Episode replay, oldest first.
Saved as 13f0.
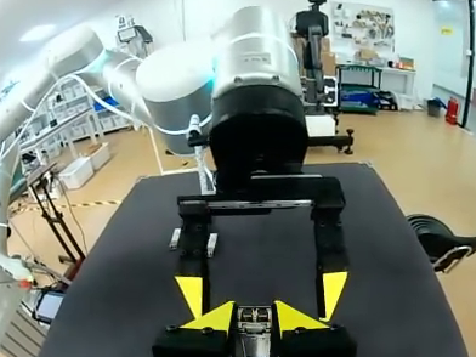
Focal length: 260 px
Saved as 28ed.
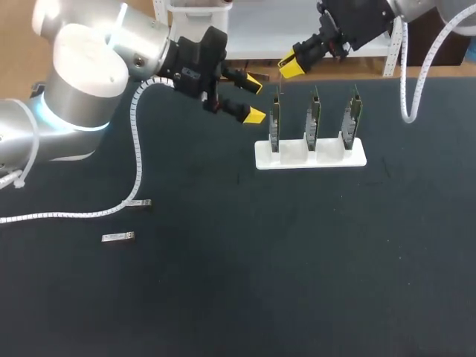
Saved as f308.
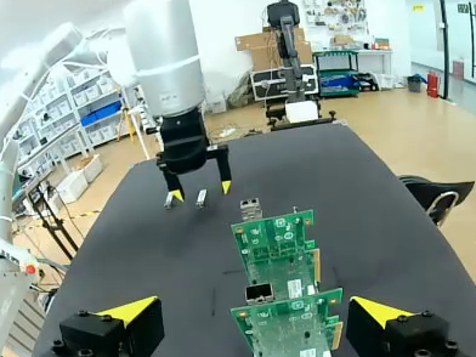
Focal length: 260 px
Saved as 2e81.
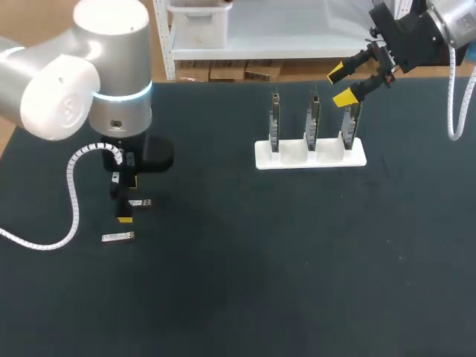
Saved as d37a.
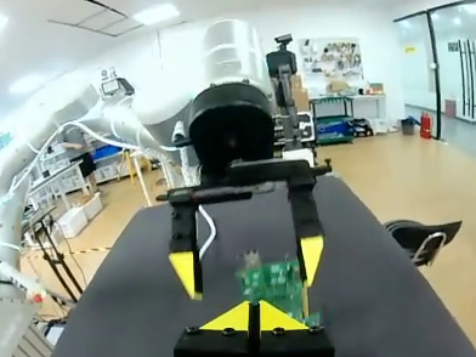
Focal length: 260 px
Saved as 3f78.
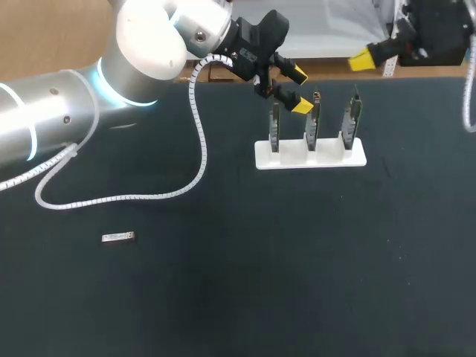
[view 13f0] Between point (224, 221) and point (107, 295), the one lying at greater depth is point (224, 221).
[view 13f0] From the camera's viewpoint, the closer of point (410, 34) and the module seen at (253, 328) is the module seen at (253, 328).
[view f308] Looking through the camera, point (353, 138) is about 2 feet away.
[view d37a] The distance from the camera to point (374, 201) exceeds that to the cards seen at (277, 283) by 6 feet.
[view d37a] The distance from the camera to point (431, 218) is 5 feet.
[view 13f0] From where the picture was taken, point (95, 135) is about 14 feet away.
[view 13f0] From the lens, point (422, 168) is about 6 feet away.
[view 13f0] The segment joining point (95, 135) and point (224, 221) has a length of 15 feet.
